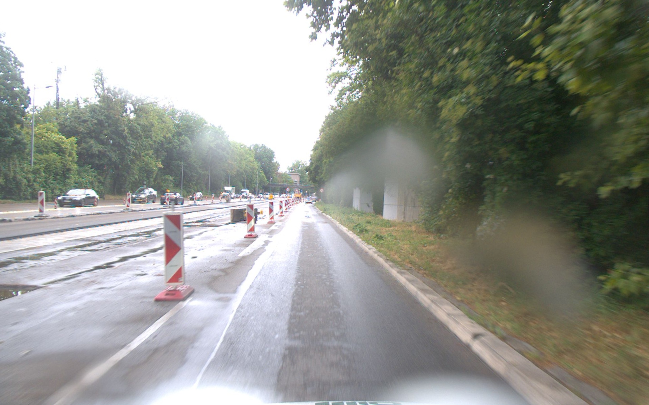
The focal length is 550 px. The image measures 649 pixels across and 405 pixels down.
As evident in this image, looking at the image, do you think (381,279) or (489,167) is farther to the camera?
(381,279)

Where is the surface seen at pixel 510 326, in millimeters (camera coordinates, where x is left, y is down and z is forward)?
(-2030, 1356, 6117)

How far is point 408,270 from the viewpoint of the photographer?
10666 millimetres

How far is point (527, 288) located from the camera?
780 centimetres

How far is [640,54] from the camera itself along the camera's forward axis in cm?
483

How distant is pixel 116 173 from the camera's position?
2700 inches

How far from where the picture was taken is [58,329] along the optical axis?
6.24 m

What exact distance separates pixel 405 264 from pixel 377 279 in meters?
1.21

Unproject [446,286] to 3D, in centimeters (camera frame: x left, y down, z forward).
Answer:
(-189, 135, 886)

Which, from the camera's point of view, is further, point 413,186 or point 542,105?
point 413,186

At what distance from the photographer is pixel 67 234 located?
19.4 meters

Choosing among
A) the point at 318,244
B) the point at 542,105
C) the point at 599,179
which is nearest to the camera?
the point at 599,179

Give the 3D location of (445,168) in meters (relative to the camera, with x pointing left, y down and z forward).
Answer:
(-2.09, -0.52, 9.92)

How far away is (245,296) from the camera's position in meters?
8.51

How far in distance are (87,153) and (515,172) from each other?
201 ft

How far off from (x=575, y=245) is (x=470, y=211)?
5826 mm

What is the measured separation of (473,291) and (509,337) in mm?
2756

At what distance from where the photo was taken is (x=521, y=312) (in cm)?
687

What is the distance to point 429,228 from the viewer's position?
23790 mm

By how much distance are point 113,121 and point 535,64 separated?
63.0 m

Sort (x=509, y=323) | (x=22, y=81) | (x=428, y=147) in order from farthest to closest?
(x=22, y=81)
(x=428, y=147)
(x=509, y=323)

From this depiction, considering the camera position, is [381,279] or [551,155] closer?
[551,155]

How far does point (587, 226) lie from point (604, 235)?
0.37m
